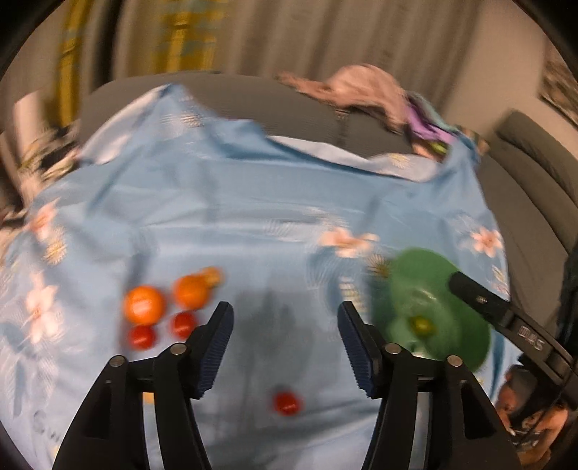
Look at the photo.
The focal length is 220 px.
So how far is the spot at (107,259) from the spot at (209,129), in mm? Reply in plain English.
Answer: The spot at (107,259) and the spot at (209,129) are 356 mm apart.
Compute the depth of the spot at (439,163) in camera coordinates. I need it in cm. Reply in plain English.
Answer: Relative to the camera, the spot at (439,163) sits at a depth of 54.3 cm.
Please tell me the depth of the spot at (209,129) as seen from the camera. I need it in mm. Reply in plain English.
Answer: Measured from the camera, the spot at (209,129) is 426 mm away.
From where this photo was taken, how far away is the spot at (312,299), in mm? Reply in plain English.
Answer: The distance from the camera to the spot at (312,299) is 287 mm.
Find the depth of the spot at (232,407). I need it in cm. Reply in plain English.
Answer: The z-distance from the camera to the spot at (232,407) is 17.3 cm.
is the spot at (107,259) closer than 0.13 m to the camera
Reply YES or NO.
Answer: NO.
